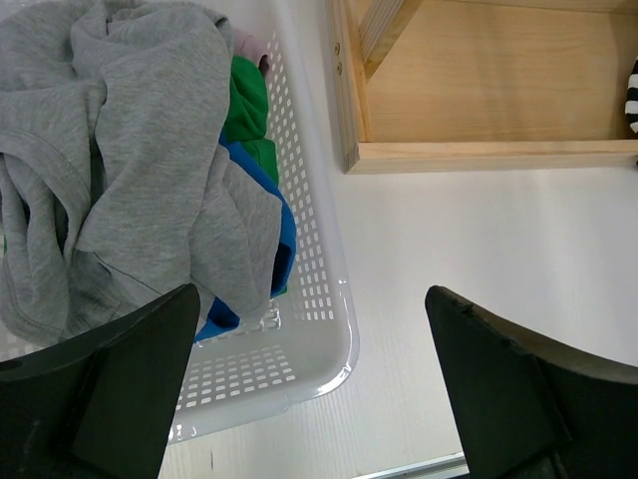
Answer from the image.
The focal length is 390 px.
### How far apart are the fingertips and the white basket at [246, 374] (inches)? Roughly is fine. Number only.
7

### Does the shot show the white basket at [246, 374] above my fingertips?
no

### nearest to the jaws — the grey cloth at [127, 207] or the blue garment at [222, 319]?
grey cloth

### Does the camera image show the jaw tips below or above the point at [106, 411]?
above

